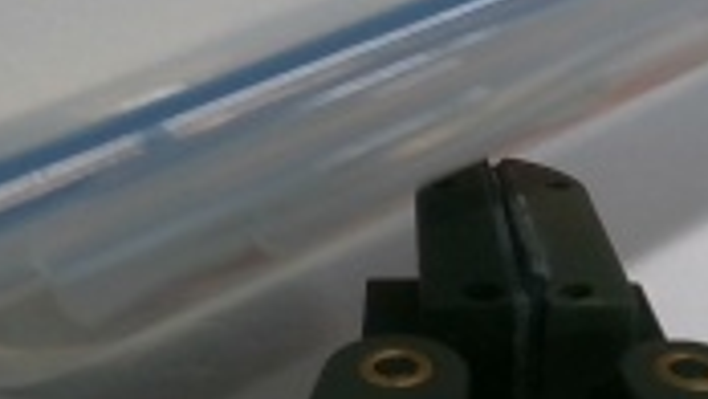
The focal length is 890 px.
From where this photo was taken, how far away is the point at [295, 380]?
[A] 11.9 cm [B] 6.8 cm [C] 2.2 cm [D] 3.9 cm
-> A
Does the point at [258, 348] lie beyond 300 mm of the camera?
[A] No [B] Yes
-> A
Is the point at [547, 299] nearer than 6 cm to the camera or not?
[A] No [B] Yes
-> A
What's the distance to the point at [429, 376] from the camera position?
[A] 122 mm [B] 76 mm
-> B
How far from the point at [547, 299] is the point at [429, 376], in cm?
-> 1.4 cm
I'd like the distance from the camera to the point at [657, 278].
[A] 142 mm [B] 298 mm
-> A
